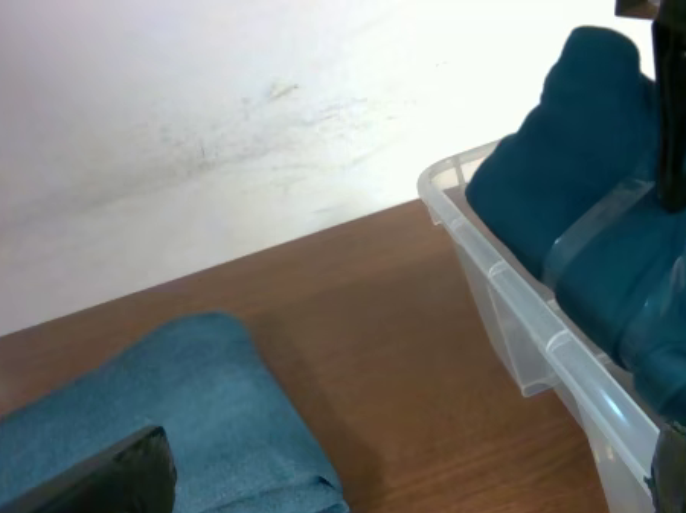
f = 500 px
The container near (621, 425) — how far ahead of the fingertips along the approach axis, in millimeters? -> Around 32 mm to go.
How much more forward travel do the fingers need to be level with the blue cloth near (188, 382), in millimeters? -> Around 195 mm forward.
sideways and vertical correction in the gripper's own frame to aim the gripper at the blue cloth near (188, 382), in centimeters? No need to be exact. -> The gripper should go 15 cm left and 14 cm down.
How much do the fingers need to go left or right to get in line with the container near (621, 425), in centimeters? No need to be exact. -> It comes to 6 cm right.
